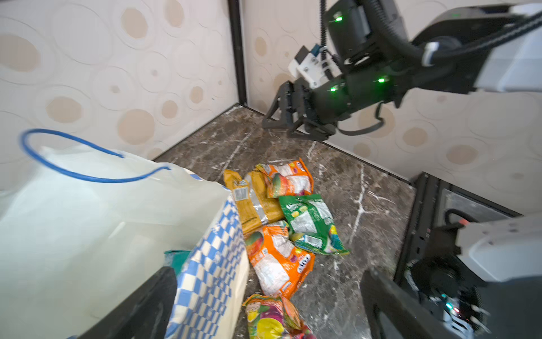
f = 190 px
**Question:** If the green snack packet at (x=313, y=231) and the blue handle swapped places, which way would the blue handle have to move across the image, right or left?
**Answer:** right

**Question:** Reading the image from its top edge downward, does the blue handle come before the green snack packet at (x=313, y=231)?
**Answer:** yes

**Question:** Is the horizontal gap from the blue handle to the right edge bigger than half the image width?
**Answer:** yes

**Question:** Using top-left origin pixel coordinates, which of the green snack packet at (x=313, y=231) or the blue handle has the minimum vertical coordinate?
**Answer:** the blue handle

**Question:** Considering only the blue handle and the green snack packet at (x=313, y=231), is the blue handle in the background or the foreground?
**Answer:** the foreground

